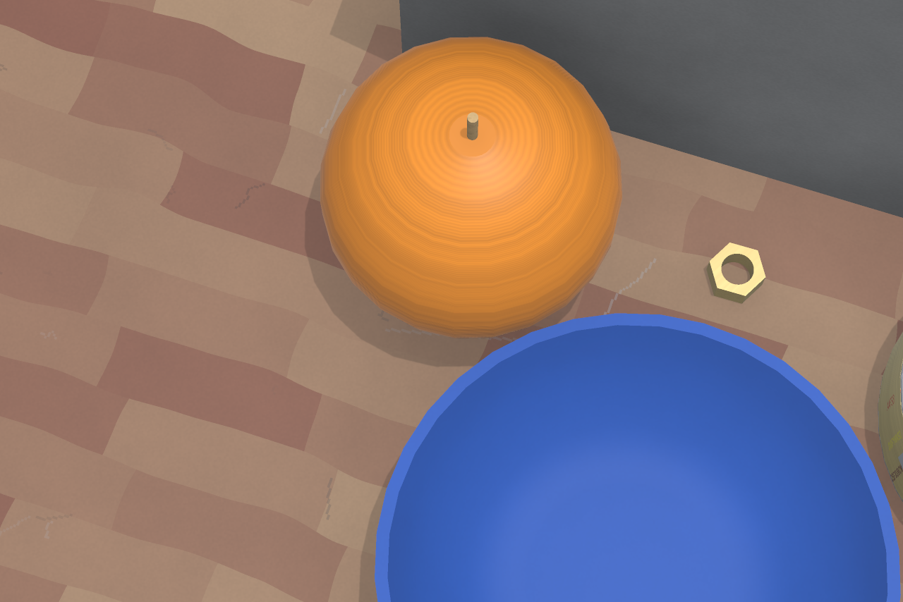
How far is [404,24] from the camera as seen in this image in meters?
0.501

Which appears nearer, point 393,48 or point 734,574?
point 734,574

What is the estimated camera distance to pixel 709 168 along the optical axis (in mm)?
519

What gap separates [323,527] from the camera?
0.490 m

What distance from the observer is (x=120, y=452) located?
1.626 feet

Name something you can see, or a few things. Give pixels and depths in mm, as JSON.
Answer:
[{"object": "nut", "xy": [741, 258], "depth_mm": 507}]

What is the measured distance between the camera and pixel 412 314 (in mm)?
466

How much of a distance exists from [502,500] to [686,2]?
5.12 inches

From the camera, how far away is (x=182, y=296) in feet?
1.667

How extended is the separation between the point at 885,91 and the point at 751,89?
0.113 ft

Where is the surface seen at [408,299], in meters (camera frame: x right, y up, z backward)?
(-0.010, 0.000, -0.462)

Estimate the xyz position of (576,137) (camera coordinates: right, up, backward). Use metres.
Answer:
(0.029, 0.038, -0.456)

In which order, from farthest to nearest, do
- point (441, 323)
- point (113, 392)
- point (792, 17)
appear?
point (113, 392)
point (441, 323)
point (792, 17)

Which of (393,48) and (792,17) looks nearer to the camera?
(792,17)

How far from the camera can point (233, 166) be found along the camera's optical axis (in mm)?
519

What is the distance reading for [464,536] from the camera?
479mm

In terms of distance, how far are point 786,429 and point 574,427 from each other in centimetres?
5.2

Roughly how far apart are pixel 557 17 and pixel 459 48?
0.025m
